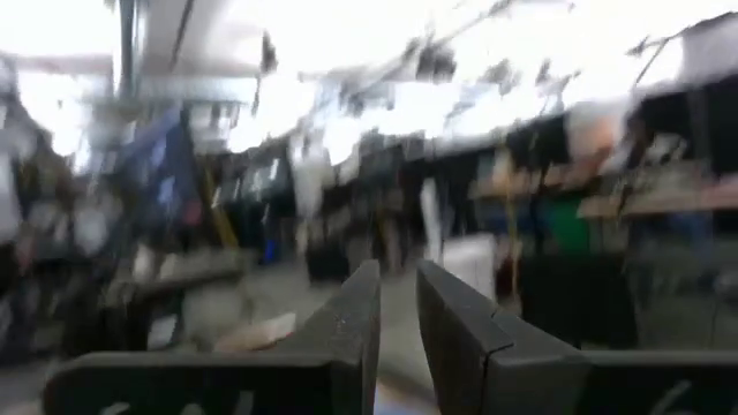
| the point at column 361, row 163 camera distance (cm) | 430 |
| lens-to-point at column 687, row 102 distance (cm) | 224 |
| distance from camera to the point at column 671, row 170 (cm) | 229 |
